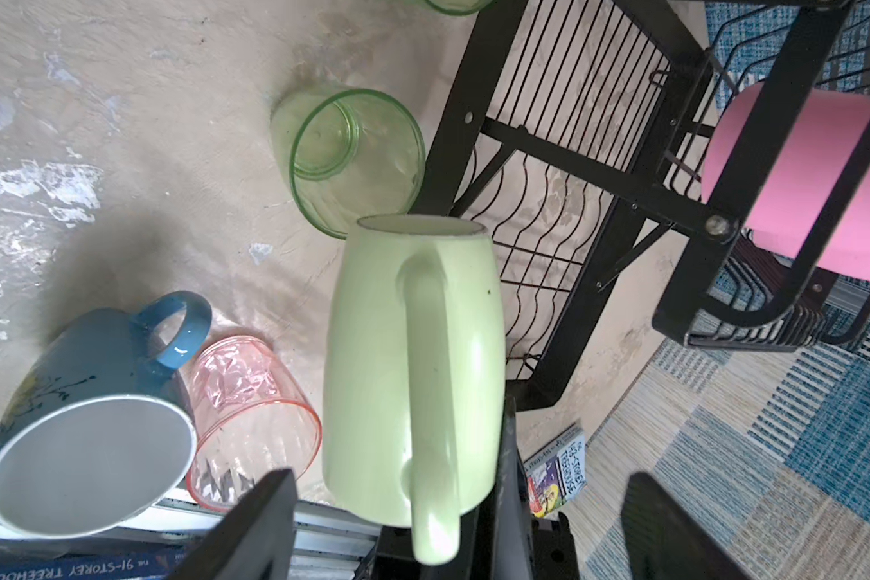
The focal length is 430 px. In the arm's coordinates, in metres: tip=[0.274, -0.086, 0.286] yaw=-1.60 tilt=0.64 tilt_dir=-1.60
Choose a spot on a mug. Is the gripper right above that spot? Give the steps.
Mug: at (412, 357)
Where the gripper would land: (219, 177)
Error right in the picture ~ 0.015 m
Error up in the picture ~ -0.003 m
Picture right, in the arm's axes = (cos(yaw), sin(yaw)) = (cos(-1.60), sin(-1.60)) = (-0.029, -1.000)
Picture up, in the arm's axes = (-sin(yaw), cos(yaw)) = (1.000, -0.029)
Move = error right * picture right + error up * picture up = 0.015 * (-0.029, -1.000) + (-0.003) * (1.000, -0.029) = (-0.003, -0.015) m
Target = tip + move = (0.274, -0.086) + (-0.003, -0.015) = (0.271, -0.101) m
Length of the move = sqrt((-0.003)**2 + (-0.015)**2) = 0.015 m
Lined up (within 0.02 m)? 0.015 < 0.02, so yes
